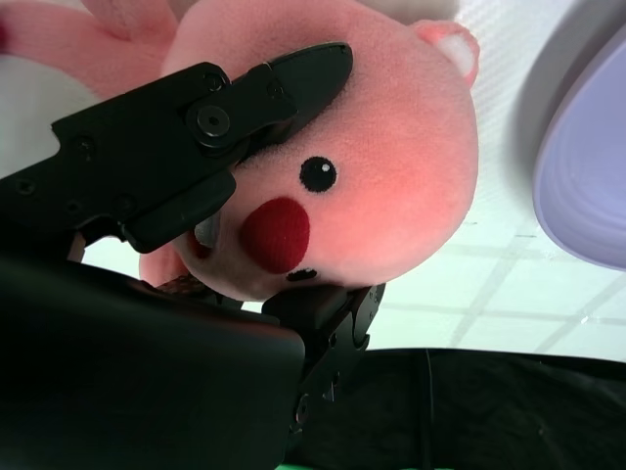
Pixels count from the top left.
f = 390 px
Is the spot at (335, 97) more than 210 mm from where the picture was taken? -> No
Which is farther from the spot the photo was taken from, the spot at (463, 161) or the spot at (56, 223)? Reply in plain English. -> The spot at (463, 161) is more distant.
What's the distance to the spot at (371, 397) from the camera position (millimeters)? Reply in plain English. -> 809 mm from the camera.
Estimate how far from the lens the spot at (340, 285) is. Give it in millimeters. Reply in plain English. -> 124 mm, roughly.
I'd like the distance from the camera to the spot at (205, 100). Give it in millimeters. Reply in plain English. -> The spot at (205, 100) sits about 80 mm away.
